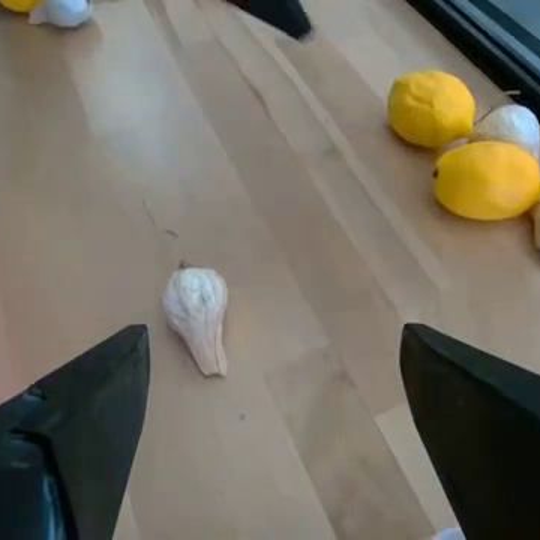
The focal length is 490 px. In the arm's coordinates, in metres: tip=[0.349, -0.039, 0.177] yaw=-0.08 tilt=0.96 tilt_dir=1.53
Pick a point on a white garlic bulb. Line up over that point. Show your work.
White garlic bulb: pixel (507, 125)
Where the gripper would land: (267, 497)
Gap right in the picture: about 0.176 m
Gap up in the picture: about 0.224 m
Picture right, in the arm's axes = (cos(yaw), sin(yaw)) = (cos(-0.08), sin(-0.08)) = (0.997, -0.080)
Picture up, in the arm's axes = (-sin(yaw), cos(yaw)) = (0.080, 0.997)
Move = gap right * picture right + gap up * picture up = 0.176 * (0.997, -0.080) + 0.224 * (0.080, 0.997) = (0.193, 0.209) m
Target = tip + move = (0.349, -0.039) + (0.193, 0.209) = (0.542, 0.170) m
Length of the move = sqrt(0.193^2 + 0.209^2) = 0.284 m
Lined up before the move (within 0.02 m)? 0.284 >= 0.02, so no
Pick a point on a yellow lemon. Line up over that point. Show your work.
Yellow lemon: pixel (431, 105)
Where the gripper would land: (267, 497)
Gap right in the picture: about 0.128 m
Gap up in the picture: about 0.246 m
Picture right, in the arm's axes = (cos(yaw), sin(yaw)) = (cos(-0.08), sin(-0.08)) = (0.997, -0.080)
Picture up, in the arm's axes = (-sin(yaw), cos(yaw)) = (0.080, 0.997)
Move = gap right * picture right + gap up * picture up = 0.128 * (0.997, -0.080) + 0.246 * (0.080, 0.997) = (0.147, 0.235) m
Target = tip + move = (0.349, -0.039) + (0.147, 0.235) = (0.496, 0.196) m
Length of the move = sqrt(0.147^2 + 0.235^2) = 0.277 m
Lined up before the move (within 0.02 m)? 0.277 >= 0.02, so no
